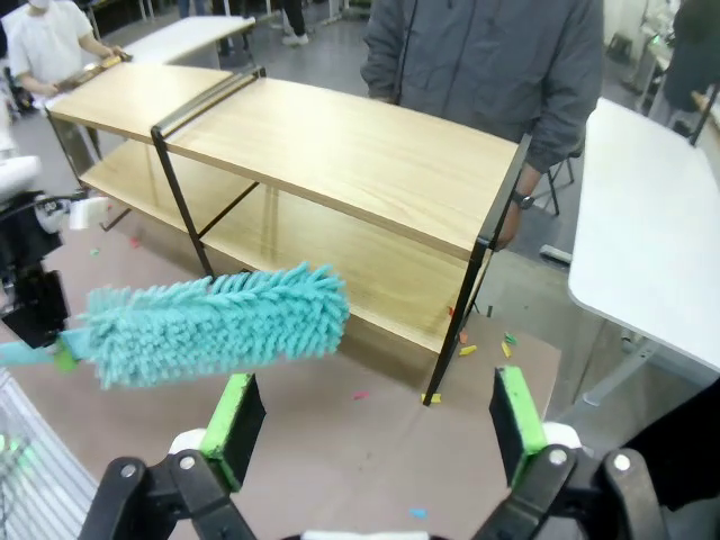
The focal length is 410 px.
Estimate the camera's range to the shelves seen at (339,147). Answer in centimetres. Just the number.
43.4
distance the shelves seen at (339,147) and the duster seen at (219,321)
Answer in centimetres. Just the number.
22.5
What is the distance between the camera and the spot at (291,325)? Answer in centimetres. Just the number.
42.3
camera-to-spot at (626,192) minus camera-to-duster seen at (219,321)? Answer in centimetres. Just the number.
58.4
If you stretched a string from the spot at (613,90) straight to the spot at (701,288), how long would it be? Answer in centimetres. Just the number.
373.6
